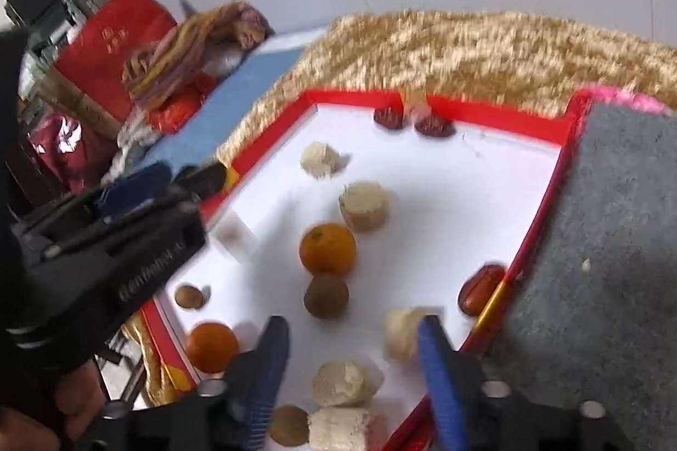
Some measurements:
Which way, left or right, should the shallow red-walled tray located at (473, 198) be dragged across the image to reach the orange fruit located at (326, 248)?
left
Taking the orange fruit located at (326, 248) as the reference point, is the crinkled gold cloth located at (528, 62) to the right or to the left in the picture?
right
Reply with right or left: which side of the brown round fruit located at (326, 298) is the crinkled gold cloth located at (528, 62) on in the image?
right
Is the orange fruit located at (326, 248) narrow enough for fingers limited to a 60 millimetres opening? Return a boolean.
true
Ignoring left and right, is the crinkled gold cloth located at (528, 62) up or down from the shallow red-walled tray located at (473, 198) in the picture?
up
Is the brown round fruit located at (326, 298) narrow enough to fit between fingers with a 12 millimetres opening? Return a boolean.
false
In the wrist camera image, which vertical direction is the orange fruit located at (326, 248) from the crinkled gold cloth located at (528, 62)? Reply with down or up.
down
